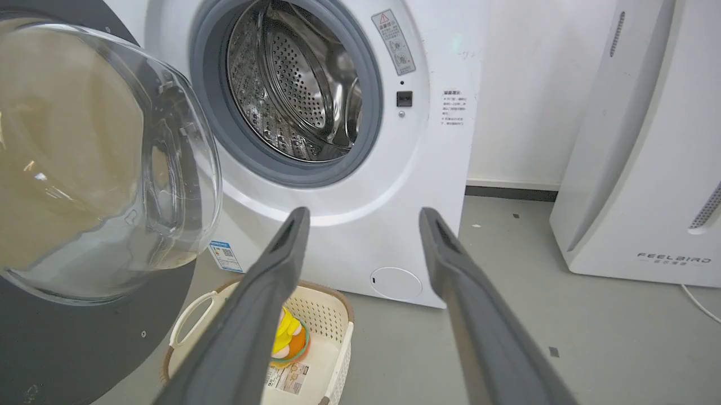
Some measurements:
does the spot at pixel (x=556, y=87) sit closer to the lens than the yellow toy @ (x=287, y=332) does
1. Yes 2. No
2
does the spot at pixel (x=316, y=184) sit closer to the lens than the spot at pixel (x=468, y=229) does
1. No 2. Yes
2
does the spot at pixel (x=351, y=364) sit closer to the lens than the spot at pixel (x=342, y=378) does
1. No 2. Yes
1
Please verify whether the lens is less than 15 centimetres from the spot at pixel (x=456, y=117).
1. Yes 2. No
2
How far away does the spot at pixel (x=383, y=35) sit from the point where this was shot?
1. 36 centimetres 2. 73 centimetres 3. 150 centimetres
1
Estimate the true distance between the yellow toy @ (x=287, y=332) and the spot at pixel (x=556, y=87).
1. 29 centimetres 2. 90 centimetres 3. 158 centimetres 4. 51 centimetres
2
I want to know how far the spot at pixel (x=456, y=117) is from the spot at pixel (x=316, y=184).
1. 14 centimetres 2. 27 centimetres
2
